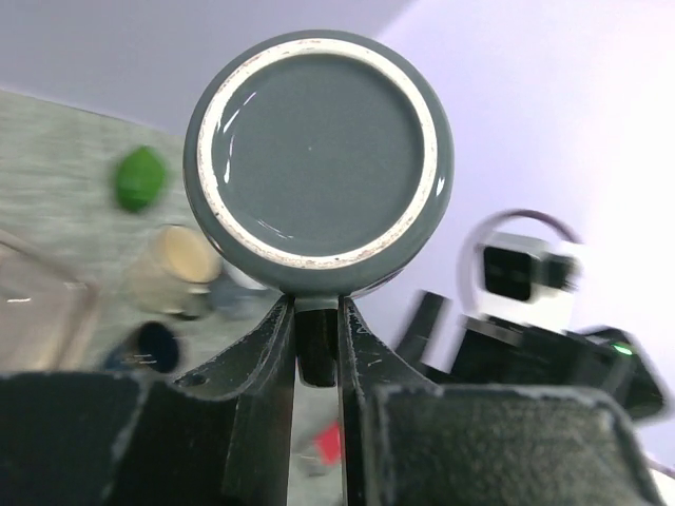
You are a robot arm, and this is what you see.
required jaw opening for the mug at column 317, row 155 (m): 0.074
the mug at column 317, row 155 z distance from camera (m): 0.114
